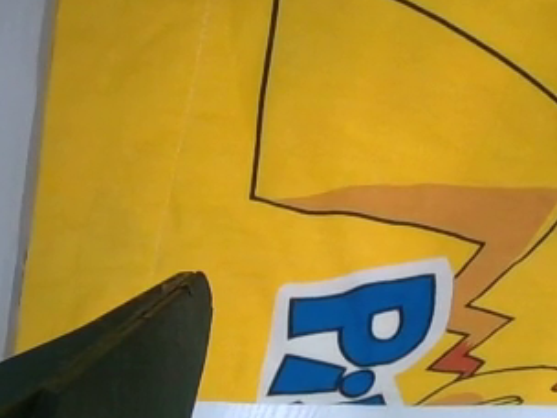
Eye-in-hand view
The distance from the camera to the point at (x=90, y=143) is 9.7 inches.
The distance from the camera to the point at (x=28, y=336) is 11.2 inches.
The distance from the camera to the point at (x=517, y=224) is 11.6 inches.
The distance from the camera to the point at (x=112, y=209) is 10.2 inches.
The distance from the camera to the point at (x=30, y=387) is 3.6 inches.
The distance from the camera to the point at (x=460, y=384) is 13.6 inches.
